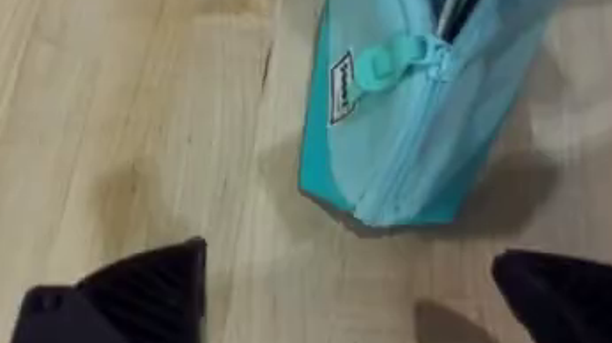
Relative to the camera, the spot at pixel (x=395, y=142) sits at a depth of 266 mm.
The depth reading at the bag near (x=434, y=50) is 248 mm.
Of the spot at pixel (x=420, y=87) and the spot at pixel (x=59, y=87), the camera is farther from the spot at pixel (x=59, y=87).
